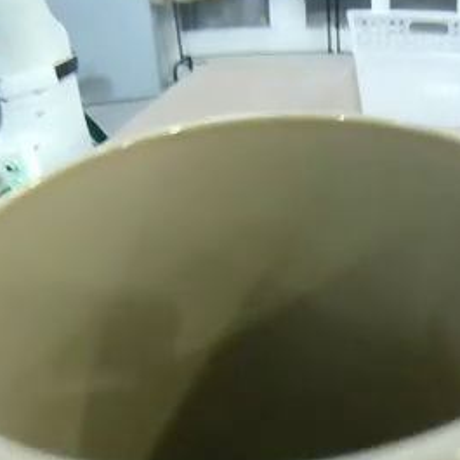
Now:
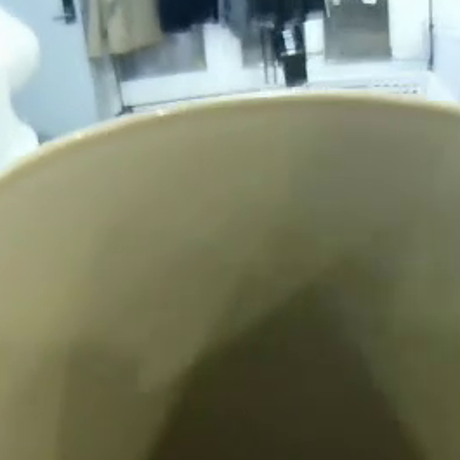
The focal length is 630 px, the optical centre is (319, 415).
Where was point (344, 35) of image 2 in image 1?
[410, 5]
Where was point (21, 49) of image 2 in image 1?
out of view
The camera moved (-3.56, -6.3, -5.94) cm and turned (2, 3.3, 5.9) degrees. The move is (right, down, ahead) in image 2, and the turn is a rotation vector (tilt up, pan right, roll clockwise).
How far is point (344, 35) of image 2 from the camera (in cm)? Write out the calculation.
Same point in image 1: (410, 5)
Lens distortion: too large to triangulate
Depth ≈ 319.5 cm
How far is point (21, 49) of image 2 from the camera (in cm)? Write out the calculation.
Same point in image 1: out of view, so can't triangulate
Depth ≈ 63.1 cm
